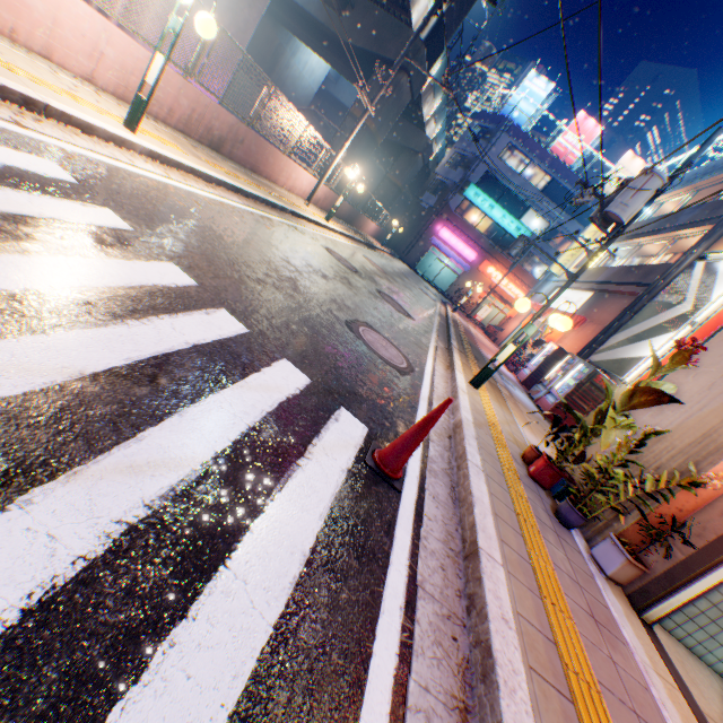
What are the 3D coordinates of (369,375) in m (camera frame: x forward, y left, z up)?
(4.69, -0.11, -0.18)

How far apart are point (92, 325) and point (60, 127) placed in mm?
3932

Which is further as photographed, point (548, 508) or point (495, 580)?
point (548, 508)

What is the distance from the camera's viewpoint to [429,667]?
1.86m

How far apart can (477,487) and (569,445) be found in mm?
2434

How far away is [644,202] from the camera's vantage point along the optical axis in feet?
37.8

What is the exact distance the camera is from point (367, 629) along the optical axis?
1.81 meters

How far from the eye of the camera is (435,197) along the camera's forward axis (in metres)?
37.3

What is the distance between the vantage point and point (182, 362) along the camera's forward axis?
8.14 feet

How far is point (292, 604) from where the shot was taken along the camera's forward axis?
1656 millimetres

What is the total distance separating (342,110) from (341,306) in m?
34.7

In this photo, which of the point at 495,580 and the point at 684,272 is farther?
the point at 684,272

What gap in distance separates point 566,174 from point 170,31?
3829cm

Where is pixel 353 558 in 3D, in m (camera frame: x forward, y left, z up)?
(2.11, 0.05, -1.15)

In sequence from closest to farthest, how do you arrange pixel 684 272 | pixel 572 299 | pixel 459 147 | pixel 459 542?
pixel 459 542, pixel 684 272, pixel 572 299, pixel 459 147

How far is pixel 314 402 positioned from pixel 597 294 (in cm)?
1919

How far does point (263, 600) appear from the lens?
159 centimetres

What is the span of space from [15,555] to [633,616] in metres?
4.89

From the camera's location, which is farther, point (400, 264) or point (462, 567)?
point (400, 264)

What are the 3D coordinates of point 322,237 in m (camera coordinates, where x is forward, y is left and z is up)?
(12.09, 1.30, 4.14)

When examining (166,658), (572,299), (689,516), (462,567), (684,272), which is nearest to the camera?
(166,658)

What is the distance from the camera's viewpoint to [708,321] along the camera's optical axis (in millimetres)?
9719

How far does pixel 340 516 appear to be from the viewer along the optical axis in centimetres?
231
